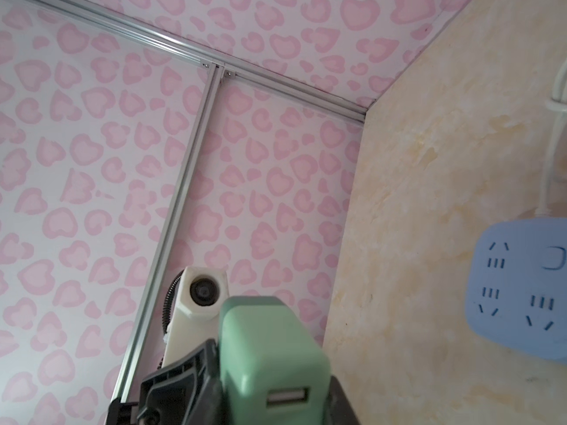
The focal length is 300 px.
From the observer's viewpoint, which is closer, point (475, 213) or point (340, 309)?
point (475, 213)

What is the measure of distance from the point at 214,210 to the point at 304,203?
230 millimetres

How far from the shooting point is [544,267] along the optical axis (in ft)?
0.743

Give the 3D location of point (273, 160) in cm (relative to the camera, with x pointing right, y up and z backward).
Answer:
(-2.7, 12.4, -77.1)

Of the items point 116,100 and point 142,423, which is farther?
point 116,100

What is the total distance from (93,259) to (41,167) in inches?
9.02

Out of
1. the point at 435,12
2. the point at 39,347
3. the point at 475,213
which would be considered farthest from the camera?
the point at 39,347

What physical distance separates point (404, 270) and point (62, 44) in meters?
0.875

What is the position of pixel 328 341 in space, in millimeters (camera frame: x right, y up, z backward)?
(92, -253, -610)

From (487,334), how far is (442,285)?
10.7 cm

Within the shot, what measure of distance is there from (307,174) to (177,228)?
35.2 centimetres

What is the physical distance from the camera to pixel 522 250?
0.248m

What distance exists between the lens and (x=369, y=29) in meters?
0.601

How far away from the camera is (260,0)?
23.55 inches

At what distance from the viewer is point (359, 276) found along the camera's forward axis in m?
0.559

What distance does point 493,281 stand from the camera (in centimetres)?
26.4

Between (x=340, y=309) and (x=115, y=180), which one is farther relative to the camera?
(x=115, y=180)

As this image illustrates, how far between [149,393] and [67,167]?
698 millimetres

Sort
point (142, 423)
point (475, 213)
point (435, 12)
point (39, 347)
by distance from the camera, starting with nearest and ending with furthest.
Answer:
point (142, 423) < point (475, 213) < point (435, 12) < point (39, 347)

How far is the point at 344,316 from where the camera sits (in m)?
0.577

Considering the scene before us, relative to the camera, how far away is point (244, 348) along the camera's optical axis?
76mm

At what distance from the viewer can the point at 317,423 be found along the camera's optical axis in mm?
77

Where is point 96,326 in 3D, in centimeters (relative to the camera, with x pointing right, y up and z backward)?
(-41.4, -23.5, -61.9)
